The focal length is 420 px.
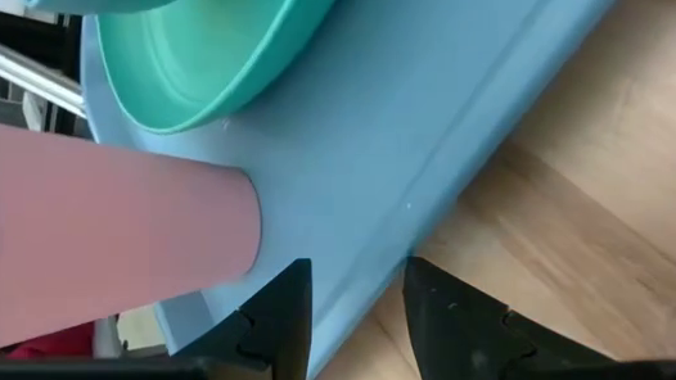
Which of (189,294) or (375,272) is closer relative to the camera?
(375,272)

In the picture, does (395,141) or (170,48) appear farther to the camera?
(170,48)

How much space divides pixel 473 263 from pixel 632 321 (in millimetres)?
37

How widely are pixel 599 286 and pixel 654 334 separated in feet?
0.042

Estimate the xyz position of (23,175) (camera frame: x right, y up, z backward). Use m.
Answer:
(-0.094, 0.004, -0.117)

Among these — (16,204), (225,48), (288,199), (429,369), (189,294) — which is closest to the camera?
(429,369)

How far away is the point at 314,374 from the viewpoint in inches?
5.43

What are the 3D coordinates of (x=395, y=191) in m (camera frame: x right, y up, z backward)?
(0.018, -0.001, -0.131)

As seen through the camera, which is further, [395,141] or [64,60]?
[64,60]

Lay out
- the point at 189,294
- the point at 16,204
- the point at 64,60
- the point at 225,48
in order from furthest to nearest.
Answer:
1. the point at 64,60
2. the point at 189,294
3. the point at 225,48
4. the point at 16,204

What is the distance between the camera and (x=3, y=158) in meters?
0.115

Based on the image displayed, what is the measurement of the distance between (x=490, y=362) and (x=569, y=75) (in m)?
0.071

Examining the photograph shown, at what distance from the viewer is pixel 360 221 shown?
0.141 metres

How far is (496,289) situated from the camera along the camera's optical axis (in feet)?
0.364

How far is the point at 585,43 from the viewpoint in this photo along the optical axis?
0.315 ft

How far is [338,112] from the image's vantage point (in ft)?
0.489

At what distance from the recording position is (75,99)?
35.5cm

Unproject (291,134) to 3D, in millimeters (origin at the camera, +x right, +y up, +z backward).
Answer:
(-19, 23, -168)

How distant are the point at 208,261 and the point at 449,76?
0.111 meters

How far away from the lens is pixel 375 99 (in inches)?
5.38

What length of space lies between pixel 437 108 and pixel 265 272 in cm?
10.3

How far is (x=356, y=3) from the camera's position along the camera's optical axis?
14.2 cm

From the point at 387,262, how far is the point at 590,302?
47 mm
